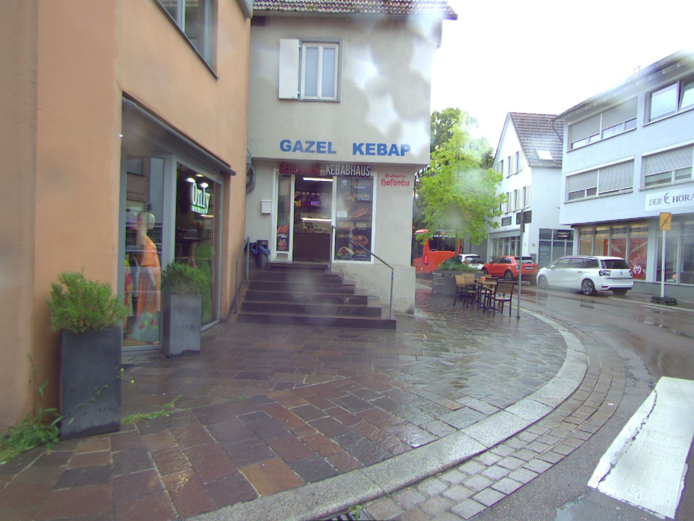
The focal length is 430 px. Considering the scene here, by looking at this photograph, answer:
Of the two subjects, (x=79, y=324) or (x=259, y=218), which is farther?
(x=259, y=218)

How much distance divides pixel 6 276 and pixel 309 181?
10.2 metres

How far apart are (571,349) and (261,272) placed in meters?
6.07

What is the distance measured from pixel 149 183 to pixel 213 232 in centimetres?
240

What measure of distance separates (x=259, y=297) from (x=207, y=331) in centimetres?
130

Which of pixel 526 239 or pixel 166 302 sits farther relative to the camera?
pixel 526 239

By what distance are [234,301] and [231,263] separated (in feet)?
2.42

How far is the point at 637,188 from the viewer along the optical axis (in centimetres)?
1872

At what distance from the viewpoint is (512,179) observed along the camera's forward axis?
30.5 metres

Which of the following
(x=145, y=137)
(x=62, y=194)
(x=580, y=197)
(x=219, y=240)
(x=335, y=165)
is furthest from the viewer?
(x=580, y=197)

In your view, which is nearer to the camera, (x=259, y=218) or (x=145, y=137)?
(x=145, y=137)

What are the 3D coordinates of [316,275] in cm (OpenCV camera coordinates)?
(-66, 32, 915)

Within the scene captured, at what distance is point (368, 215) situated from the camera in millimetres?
10415

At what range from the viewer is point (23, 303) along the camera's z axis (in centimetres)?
323

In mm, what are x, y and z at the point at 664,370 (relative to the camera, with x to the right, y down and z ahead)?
(11704, 3883, 15597)

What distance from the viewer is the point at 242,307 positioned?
8.44 meters

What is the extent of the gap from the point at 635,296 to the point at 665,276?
150 inches

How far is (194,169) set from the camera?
22.4ft

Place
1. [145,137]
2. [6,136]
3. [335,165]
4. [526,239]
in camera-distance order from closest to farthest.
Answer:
[6,136], [145,137], [335,165], [526,239]

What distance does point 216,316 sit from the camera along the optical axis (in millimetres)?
8113

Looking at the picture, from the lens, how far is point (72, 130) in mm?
3689

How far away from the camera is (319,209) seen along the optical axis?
1684 cm

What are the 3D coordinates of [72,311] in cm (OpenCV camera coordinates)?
(-209, 37, 327)
